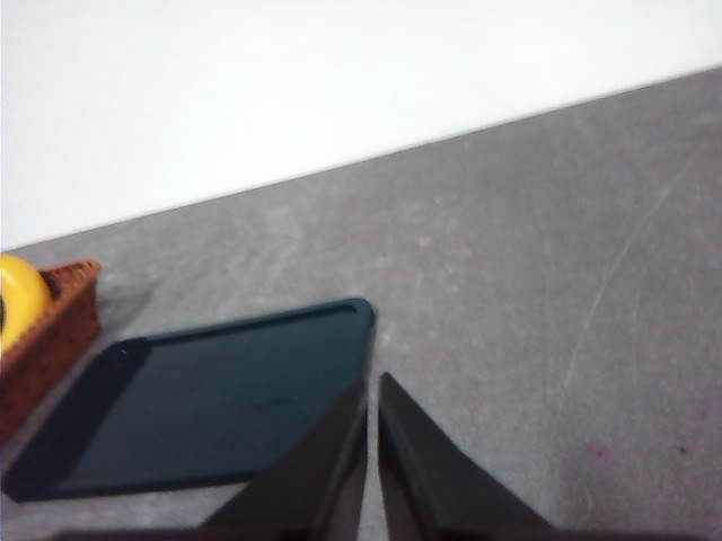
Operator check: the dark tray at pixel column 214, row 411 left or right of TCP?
left
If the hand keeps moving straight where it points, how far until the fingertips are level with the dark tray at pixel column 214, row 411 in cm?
20.0 cm
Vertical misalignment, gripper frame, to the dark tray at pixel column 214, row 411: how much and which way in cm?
down 15.6 cm
